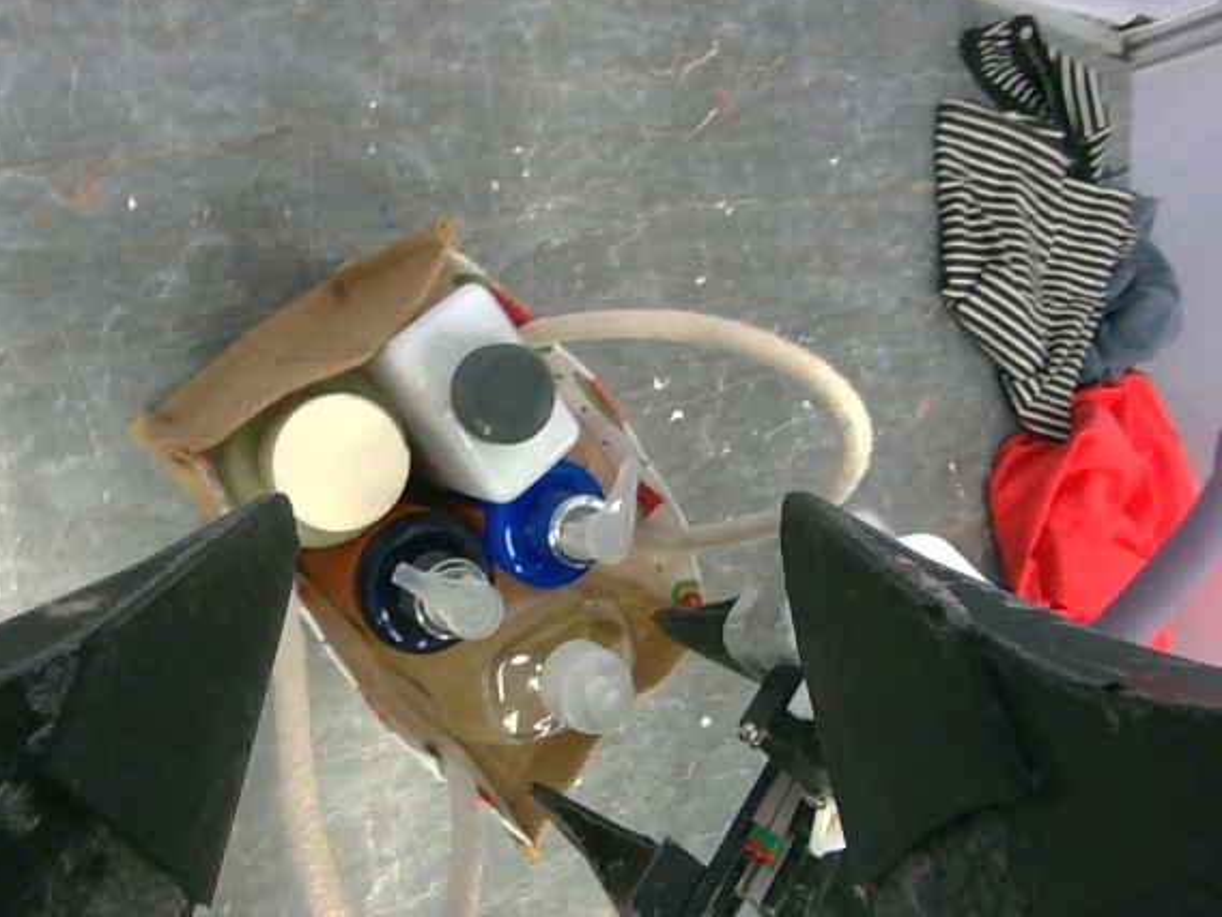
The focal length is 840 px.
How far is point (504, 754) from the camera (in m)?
0.333
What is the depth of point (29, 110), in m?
0.378
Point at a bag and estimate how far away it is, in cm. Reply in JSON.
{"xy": [392, 293], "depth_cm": 32.1}
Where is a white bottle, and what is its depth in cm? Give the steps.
Position in the image: (474, 394)
Opposite edges: (413, 321), (533, 481)
Size in the image = sqrt((533 - 413)^2 + (481 - 321)^2) = 200 px
Physical size: about 7.4 cm
Depth = focal length * physical size / size in the image = 840 * 7.4 / 200 = 31.1 cm
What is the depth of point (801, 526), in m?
0.136
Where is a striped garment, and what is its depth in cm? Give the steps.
Position in the image: (1033, 237)
Opposite edges: (1021, 17), (1051, 436)
Size in the image = sqrt((1051 - 1021)^2 + (436 - 17)^2) = 420 px
Physical size: about 32.6 cm
Depth = focal length * physical size / size in the image = 840 * 32.6 / 420 = 65.2 cm
